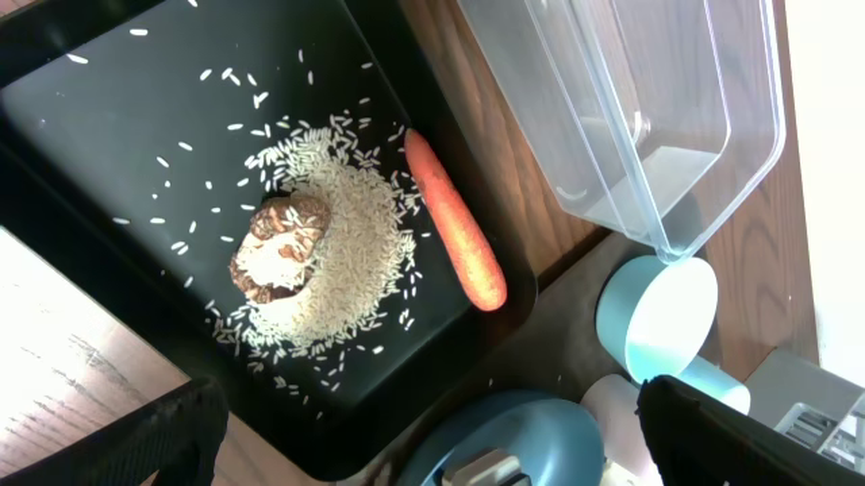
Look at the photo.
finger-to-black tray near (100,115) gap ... 205 millimetres.
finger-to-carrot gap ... 195 millimetres.
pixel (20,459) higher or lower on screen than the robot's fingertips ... Lower.
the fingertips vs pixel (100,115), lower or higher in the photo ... Lower.
